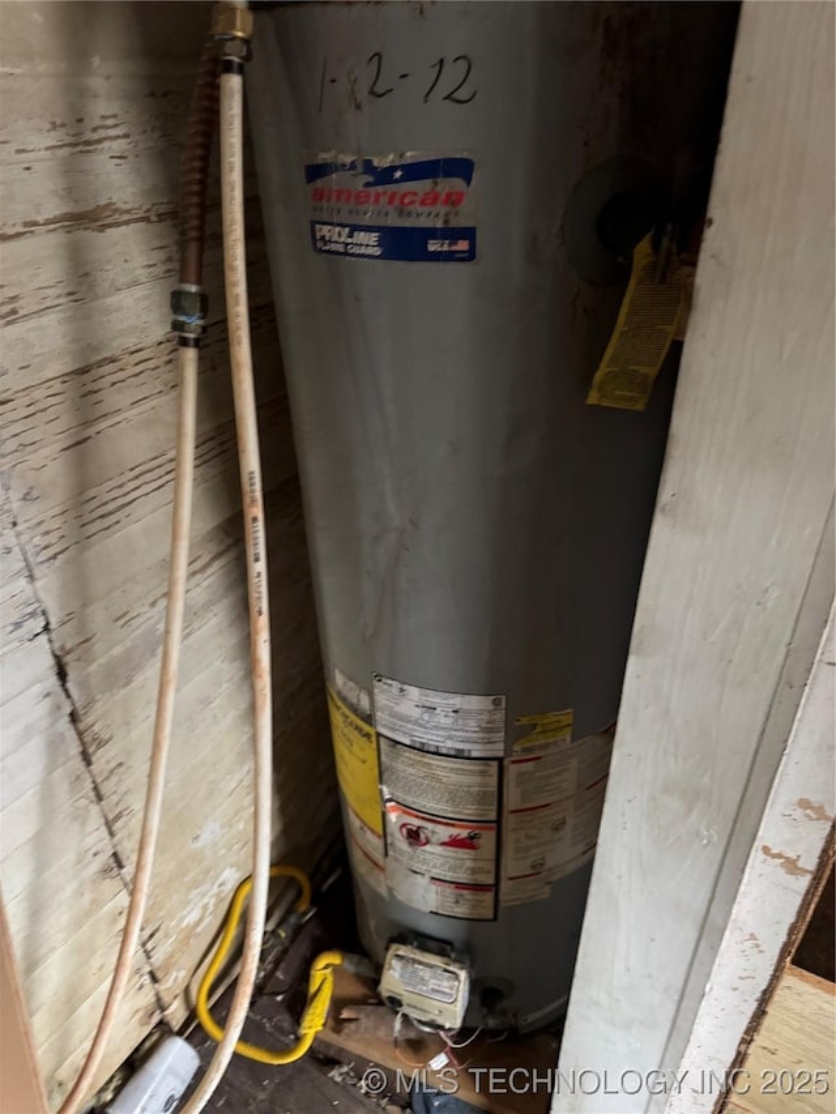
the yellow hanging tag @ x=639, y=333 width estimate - 0.05 metres
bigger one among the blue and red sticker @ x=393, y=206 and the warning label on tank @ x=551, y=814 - the warning label on tank
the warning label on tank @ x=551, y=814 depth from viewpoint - 1.54 metres
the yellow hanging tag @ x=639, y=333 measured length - 0.15 metres
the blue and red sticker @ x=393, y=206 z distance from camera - 1.10 metres
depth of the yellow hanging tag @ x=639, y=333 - 1.13 metres
